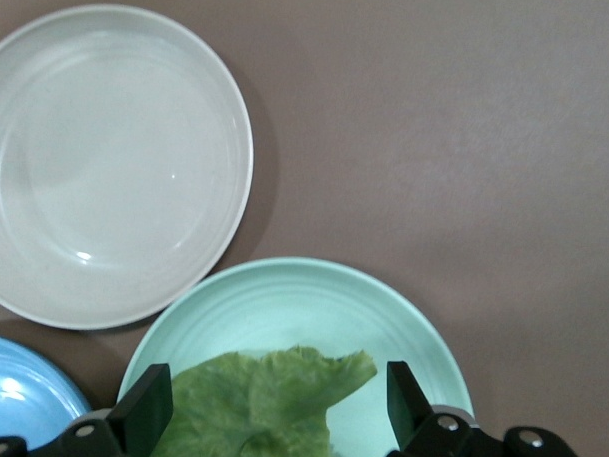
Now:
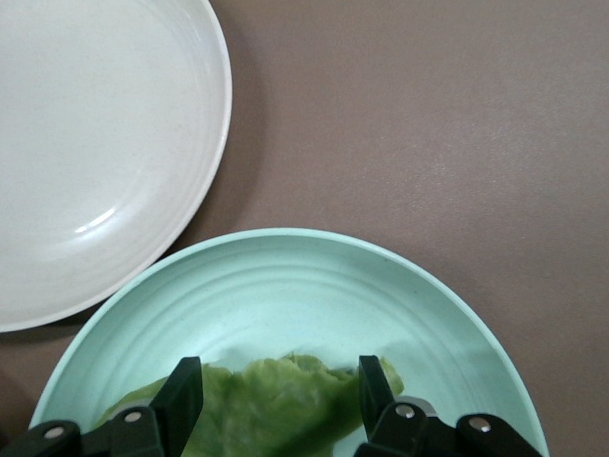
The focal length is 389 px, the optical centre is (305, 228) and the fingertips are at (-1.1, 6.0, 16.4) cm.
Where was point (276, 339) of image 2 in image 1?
[286, 334]
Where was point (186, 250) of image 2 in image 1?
[222, 273]
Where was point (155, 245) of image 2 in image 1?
[199, 266]
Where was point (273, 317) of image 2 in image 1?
[284, 318]
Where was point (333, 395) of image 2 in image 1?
[326, 376]
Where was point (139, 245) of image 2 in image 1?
[186, 264]
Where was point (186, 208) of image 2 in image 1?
[222, 238]
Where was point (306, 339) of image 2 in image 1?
[308, 334]
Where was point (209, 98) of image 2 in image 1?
[235, 151]
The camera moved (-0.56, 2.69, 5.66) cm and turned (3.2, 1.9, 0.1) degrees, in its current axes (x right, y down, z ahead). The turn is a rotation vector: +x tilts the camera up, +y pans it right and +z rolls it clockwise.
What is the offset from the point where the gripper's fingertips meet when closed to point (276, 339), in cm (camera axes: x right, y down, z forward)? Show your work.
In image 1: (286, 334)
Lens distortion: small
Without the rotation = (286, 334) rotated by (-3.2, -1.9, -0.1) degrees = (273, 358)
Disparity in y = 358 − 339 = 19 px
Pixels from centre = 358 − 228 = 130 px
Depth = (focal length × move down − pixels from centre × move ahead) / disparity = (389 × 2.69 − 130 × 5.66) / 19 = (1046.41 − 735.8) / 19 = 310.61 / 19 = 16.3 cm
Right of the camera = (x − centre x) × depth / focal length = (276 − 305) × 16.3 / 389 = -1.2 cm
Down from the camera = (y − centre y) × depth / focal length = (339 − 228) × 16.3 / 389 = 4.7 cm
From the fingertips = (right, down, depth) − fingertips = (-1.2, 4.7, 16.3) − (-1.1, 6.0, 16.4) = (-0.1, -1.3, -0.1) cm
Would closing now pinch that exact spot? maybe
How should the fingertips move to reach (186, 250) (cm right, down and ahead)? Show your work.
In image 1: (222, 273)
Lens distortion: small
Without the rotation = (222, 273) rotated by (-3.2, -1.9, -0.1) degrees = (208, 296)
Disparity in y = 296 − 250 = 46 px
Pixels from centre = 296 − 228 = 68 px
Depth = (focal length × move down − pixels from centre × move ahead) / disparity = (389 × 2.69 − 68 × 5.66) / 46 = (1046.41 − 384.88) / 46 = 661.53 / 46 = 14.4 cm
Right of the camera = (x − centre x) × depth / focal length = (186 − 305) × 14.4 / 389 = -4.4 cm
Down from the camera = (y − centre y) × depth / focal length = (250 − 228) × 14.4 / 389 = 0.8 cm
From the fingertips = (right, down, depth) − fingertips = (-4.4, 0.8, 14.4) − (-1.1, 6.0, 16.4) = (-3.3, -5.2, -2.0) cm
Would closing now pinch that exact spot? no
